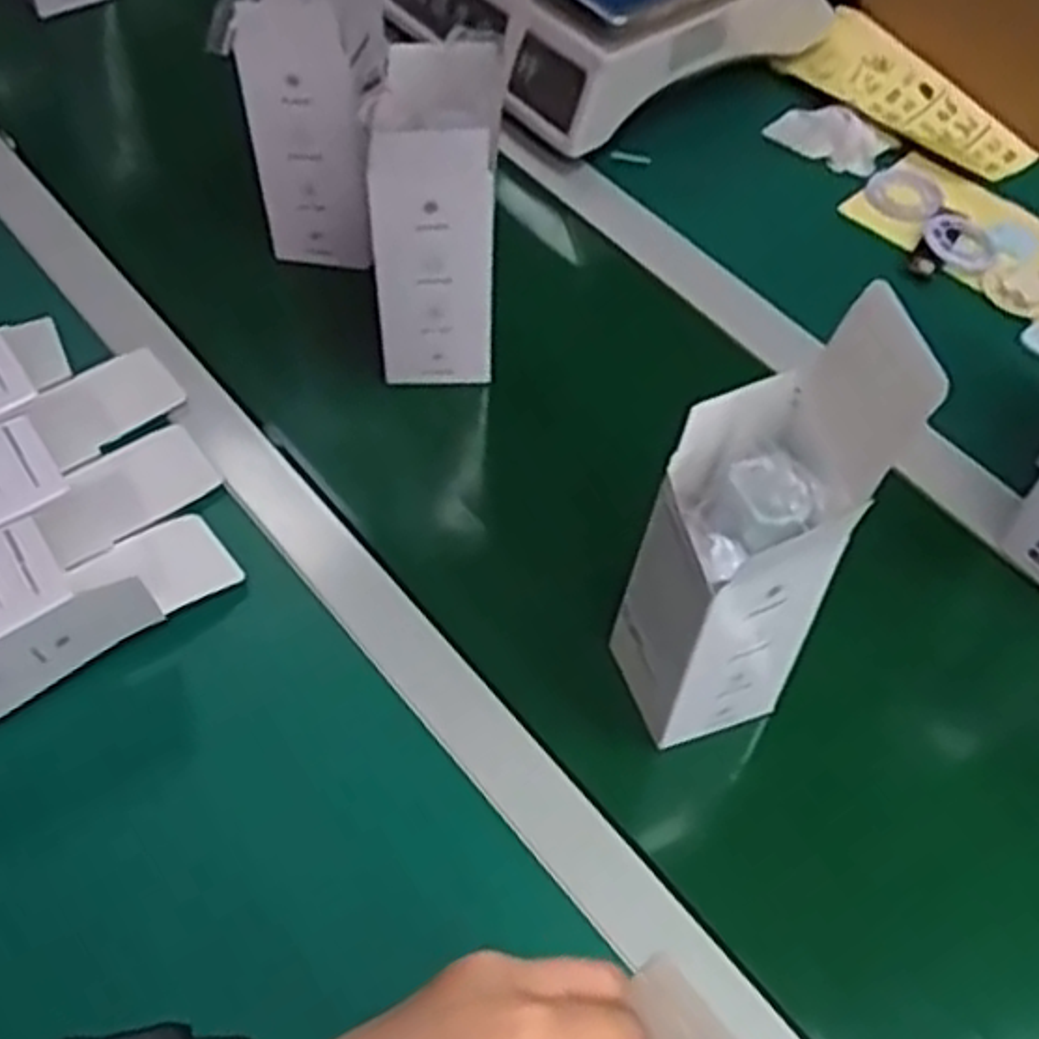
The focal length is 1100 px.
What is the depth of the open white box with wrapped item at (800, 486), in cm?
52.4
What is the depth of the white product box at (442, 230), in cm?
67.9
